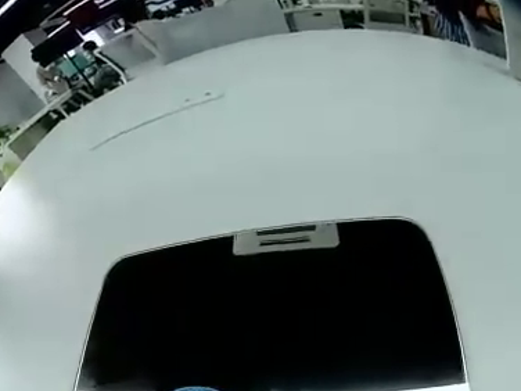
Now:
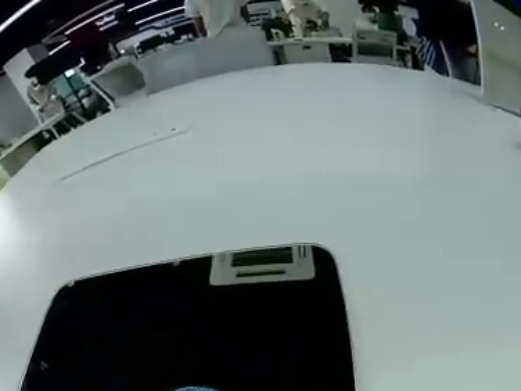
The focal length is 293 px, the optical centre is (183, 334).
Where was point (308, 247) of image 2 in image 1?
[384, 223]
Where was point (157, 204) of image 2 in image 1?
[202, 173]
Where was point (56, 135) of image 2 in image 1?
[64, 114]
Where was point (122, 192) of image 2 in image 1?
[158, 161]
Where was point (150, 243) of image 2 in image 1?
[204, 215]
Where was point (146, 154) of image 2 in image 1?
[176, 122]
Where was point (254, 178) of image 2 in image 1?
[307, 145]
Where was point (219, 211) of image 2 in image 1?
[278, 180]
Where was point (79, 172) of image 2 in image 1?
[102, 145]
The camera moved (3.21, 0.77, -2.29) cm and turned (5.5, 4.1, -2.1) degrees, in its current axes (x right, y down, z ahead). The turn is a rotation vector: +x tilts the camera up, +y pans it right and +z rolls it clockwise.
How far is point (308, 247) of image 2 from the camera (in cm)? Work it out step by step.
Match in image 1: (384, 223)
Lens distortion: too large to triangulate
Depth by eye ≈ 17.7 cm
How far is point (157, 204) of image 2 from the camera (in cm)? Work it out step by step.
Match in image 1: (202, 173)
Lens distortion: too large to triangulate
Depth by eye ≈ 27.7 cm
